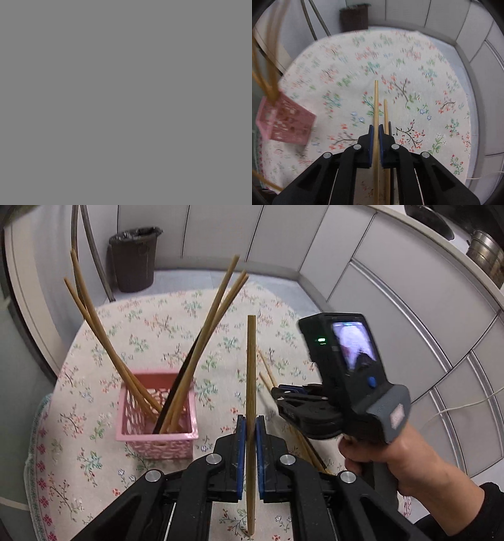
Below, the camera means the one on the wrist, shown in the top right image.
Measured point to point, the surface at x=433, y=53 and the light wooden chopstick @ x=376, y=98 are 22.9 cm apart.
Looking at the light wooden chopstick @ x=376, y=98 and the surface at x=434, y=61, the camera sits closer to the light wooden chopstick @ x=376, y=98.
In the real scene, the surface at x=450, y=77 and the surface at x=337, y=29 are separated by 95.4 cm, point to point.
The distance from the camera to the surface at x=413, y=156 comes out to 6.8 cm.
